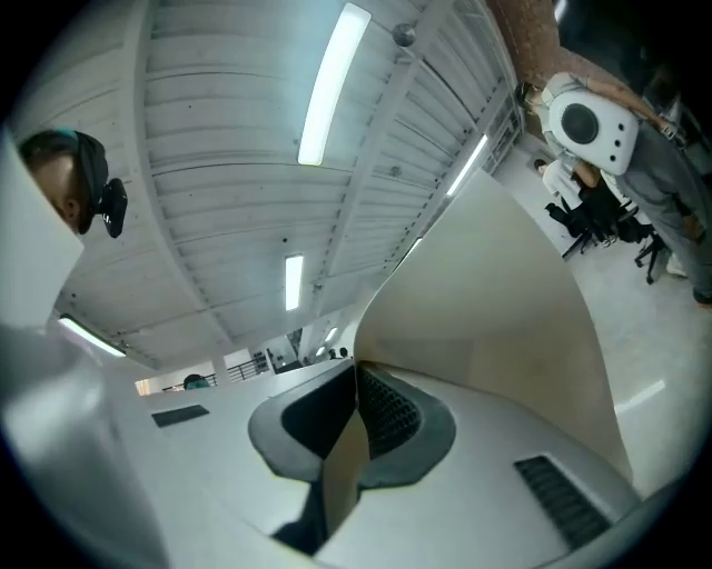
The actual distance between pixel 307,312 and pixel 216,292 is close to 2.46 meters.
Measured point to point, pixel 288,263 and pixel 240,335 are 2.75 meters apart.
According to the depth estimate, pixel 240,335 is 3.28 meters from the camera.
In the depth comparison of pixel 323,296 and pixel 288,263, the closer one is pixel 288,263.
